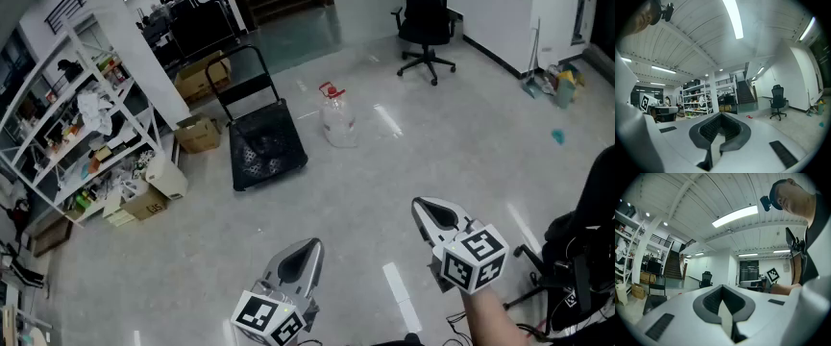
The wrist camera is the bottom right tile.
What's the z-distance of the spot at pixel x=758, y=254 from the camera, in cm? Seen from the camera, the spot at pixel x=758, y=254 lies at a depth of 369.6 cm.
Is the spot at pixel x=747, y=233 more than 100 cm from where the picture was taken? Yes
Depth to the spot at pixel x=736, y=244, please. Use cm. Measured from the camera, the spot at pixel x=736, y=244 is 290.3 cm away.
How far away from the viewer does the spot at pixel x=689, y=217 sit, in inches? Looking through the camera, the spot at pixel x=689, y=217 is about 54.5 in away.
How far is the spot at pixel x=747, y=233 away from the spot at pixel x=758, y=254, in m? The real-world distance between the spot at pixel x=747, y=233 and the spot at pixel x=758, y=254 is approximately 2.620 m.
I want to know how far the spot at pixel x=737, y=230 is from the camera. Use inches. The camera is separated from the spot at pixel x=737, y=230 by 69.2 in.
